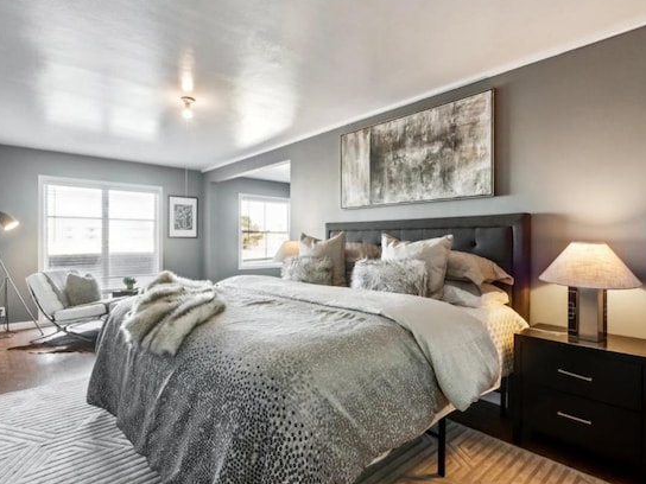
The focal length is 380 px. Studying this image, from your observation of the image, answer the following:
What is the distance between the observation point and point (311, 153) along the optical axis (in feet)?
15.0

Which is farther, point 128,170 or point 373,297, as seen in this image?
point 128,170

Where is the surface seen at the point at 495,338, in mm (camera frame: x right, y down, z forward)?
(1050, 591, 2336)

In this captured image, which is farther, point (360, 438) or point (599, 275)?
point (599, 275)

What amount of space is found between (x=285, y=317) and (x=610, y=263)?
1.83 metres

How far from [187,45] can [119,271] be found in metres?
4.56

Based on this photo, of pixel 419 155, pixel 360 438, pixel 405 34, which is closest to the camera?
pixel 360 438

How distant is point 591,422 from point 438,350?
3.31 ft

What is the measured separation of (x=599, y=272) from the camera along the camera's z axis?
2.14 metres

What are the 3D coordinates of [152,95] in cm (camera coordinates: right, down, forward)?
(-151, -130, 331)

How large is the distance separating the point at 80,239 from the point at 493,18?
5892mm

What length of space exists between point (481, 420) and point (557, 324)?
2.77 ft

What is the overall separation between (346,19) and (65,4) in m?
1.55

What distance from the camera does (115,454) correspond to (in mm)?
2081

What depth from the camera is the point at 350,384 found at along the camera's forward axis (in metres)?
1.47

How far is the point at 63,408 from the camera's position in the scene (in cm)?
267

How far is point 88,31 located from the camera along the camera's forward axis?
7.48 feet

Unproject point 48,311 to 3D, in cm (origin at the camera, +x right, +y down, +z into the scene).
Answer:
(-311, 79, 415)

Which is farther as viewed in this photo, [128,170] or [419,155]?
[128,170]

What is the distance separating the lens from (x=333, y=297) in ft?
7.67

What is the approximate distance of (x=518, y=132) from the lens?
285 centimetres

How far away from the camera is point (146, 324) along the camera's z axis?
6.24 feet

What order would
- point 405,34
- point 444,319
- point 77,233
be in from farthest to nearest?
point 77,233 > point 405,34 > point 444,319
